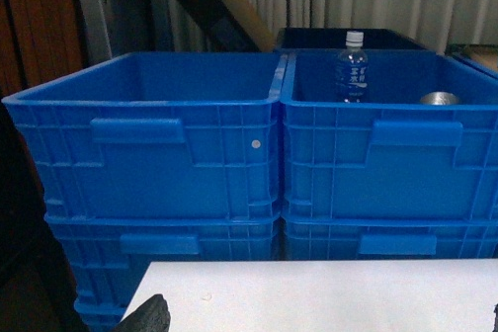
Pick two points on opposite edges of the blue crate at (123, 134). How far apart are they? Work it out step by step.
Actual size ≈ 30.1 cm
Opposite edges: (22, 134), (278, 136)
Size in pixels = √((278 - 22)² + (136 - 134)²) = 256 px
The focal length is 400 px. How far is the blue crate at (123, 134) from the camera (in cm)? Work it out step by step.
Distance from the camera = focal length × actual size / size in pixels = 400 × 30.1 / 256 = 47.0 cm
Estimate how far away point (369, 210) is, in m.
0.527
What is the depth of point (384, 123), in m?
0.452
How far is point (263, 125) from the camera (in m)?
0.459
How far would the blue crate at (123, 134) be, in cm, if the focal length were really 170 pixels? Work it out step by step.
Distance from the camera = focal length × actual size / size in pixels = 170 × 30.1 / 256 = 20.0 cm
